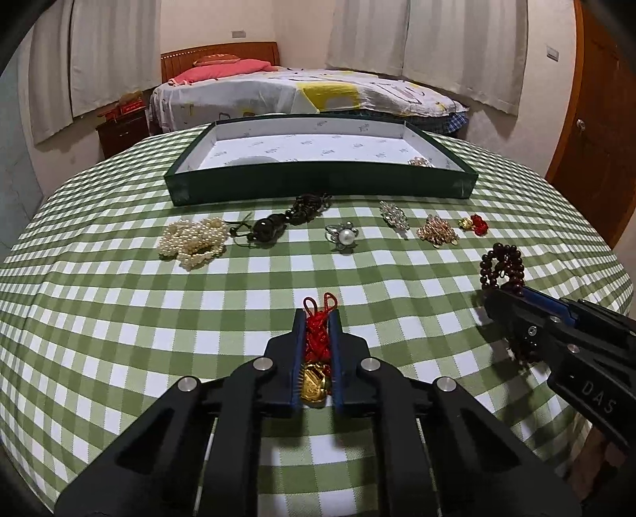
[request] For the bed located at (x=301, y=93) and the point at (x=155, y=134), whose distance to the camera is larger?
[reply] the point at (x=155, y=134)
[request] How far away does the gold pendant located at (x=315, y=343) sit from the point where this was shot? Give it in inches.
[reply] 4.5 inches
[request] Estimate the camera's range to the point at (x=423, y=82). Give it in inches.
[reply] 51.8 inches
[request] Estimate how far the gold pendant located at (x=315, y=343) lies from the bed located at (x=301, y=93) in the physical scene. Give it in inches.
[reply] 23.6 inches
